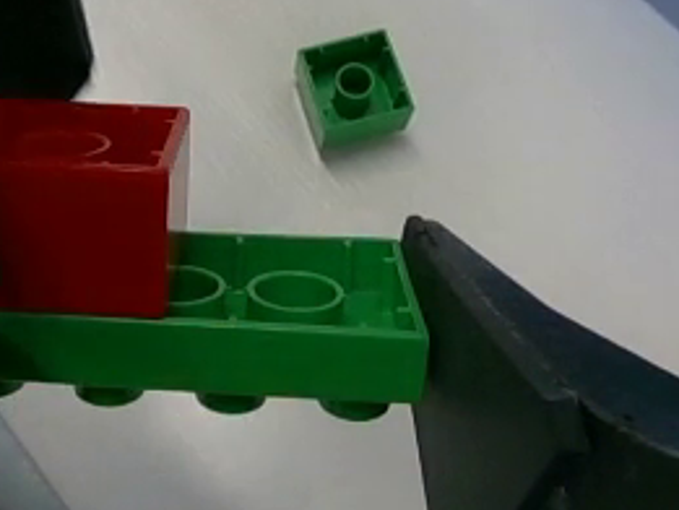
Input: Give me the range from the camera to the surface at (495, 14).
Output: The camera is 14.9 inches from the surface at (495, 14).
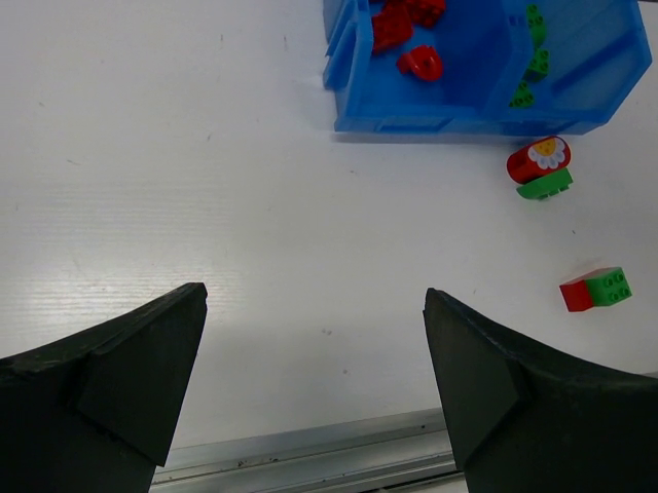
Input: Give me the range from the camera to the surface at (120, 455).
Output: The camera is 3.6 inches from the surface at (120, 455).
